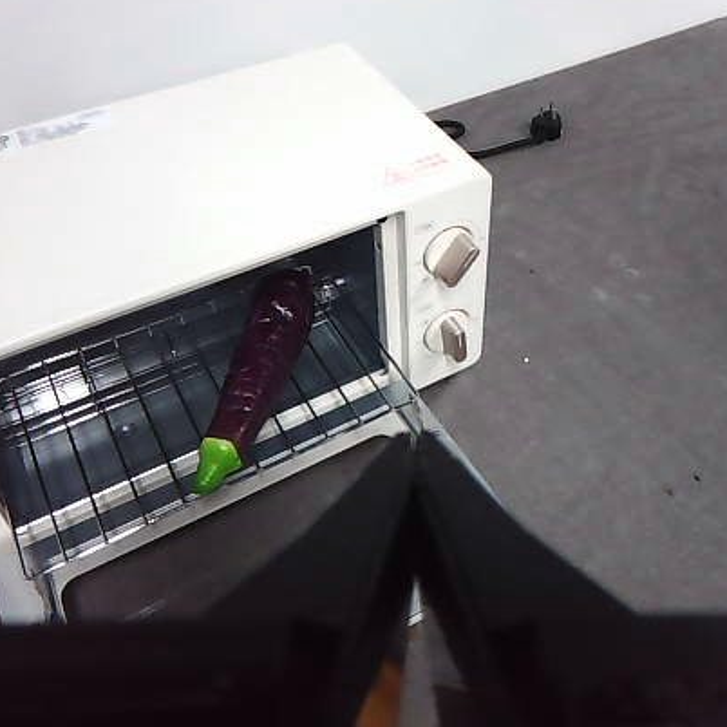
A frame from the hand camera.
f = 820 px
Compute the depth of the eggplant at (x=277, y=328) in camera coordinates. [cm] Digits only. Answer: 52.9
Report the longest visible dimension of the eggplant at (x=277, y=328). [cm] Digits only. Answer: 15.4
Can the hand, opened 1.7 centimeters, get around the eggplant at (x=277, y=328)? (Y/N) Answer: N
